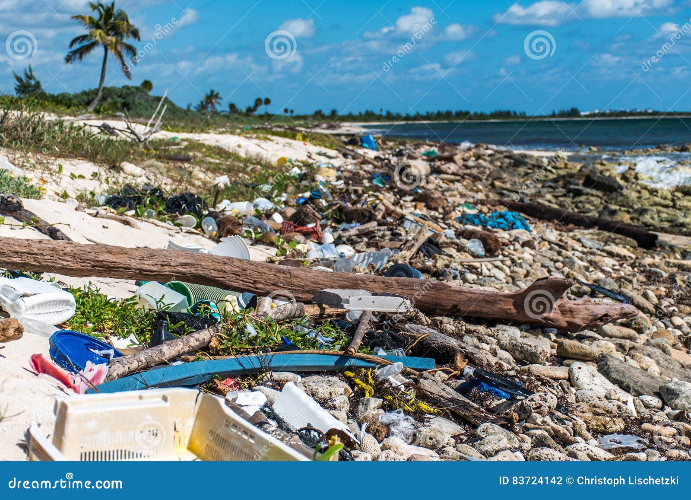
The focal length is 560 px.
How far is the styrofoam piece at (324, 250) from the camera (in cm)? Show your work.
Edge pixels: (305, 255), (338, 253)
Real size ≈ 37.5 cm
Size in the image = √((338 - 305)² + (255 - 253)²) = 33 px
Distance = focal length · real size / size in the image = 560 · 37.5 / 33 = 636.4 cm
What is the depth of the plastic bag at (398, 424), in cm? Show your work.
Edge pixels: (378, 414), (413, 438)
Real size ≈ 23.3 cm
Size in the image = √((413 - 378)² + (438 - 414)²) = 42 px
Distance = focal length · real size / size in the image = 560 · 23.3 / 42 = 310.7 cm
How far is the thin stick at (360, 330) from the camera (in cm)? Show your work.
Edge pixels: (368, 310), (350, 354)
Real size ≈ 32.9 cm
Size in the image = √((368 - 350)² + (354 - 310)²) = 48 px
Distance = focal length · real size / size in the image = 560 · 32.9 / 48 = 383.8 cm
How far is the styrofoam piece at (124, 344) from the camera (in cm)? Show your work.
Edge pixels: (109, 338), (144, 348)
Real size ≈ 22.5 cm
Size in the image = √((144 - 109)² + (348 - 338)²) = 36 px
Distance = focal length · real size / size in the image = 560 · 22.5 / 36 = 350.0 cm
